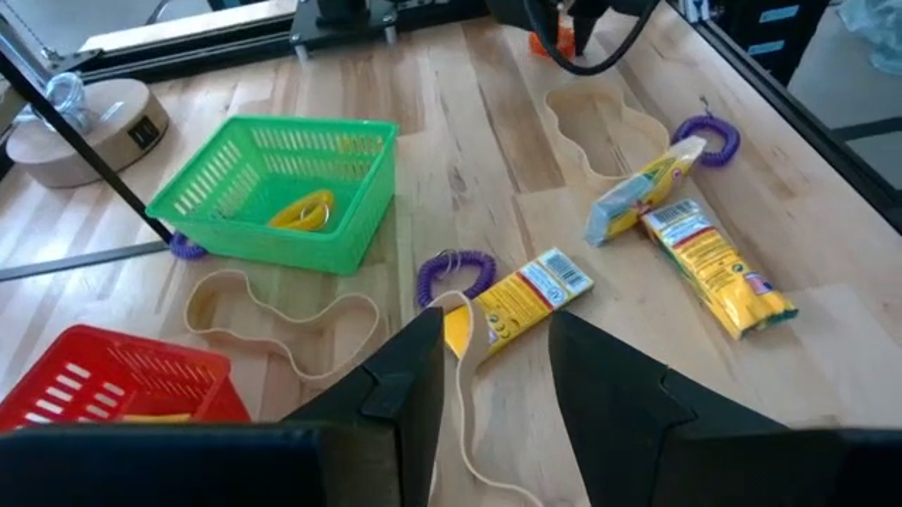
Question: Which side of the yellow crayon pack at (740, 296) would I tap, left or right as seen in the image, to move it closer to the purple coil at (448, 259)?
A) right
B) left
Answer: A) right

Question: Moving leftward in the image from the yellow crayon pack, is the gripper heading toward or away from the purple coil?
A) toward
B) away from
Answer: A) toward

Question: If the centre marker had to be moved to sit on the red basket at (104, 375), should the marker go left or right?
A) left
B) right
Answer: A) left

